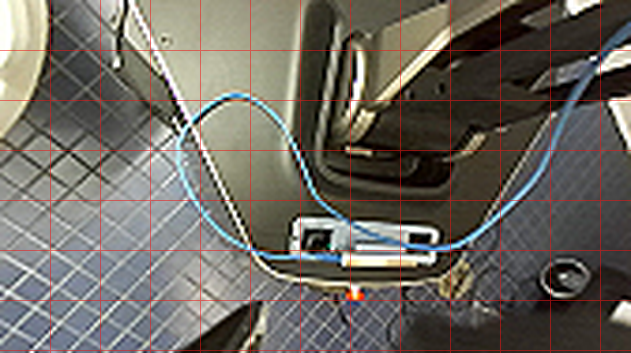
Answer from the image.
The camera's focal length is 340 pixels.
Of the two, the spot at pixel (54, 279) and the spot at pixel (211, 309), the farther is the spot at pixel (211, 309).
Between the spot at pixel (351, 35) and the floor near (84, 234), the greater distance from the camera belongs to the floor near (84, 234).
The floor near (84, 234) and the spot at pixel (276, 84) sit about 51.5 centimetres from each other.
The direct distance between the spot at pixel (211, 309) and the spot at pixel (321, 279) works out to 43.9 centimetres.
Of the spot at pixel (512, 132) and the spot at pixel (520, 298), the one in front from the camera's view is the spot at pixel (512, 132).
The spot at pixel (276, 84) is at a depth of 39.1 centimetres.
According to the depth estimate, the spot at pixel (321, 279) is 42.7 centimetres from the camera.
